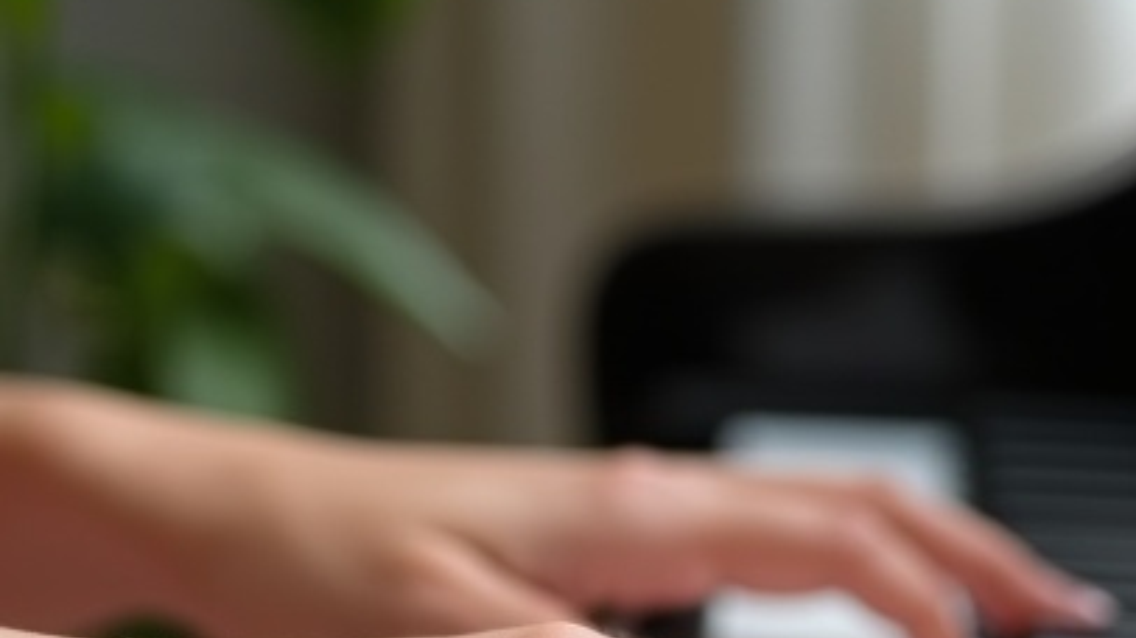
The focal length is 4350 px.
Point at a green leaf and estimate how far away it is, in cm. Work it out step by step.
Position in the image: (253, 205)
Opposite edges: (68, 132), (493, 306)
Size in pixels = √((493 - 68)² + (306 - 132)²) = 459 px
True size ≈ 15.3 cm
Depth = focal length × true size / size in pixels = 4350 × 15.3 / 459 = 145.0 cm
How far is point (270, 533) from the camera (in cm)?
105.9
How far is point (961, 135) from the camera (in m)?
1.675
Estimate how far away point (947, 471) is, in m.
1.272
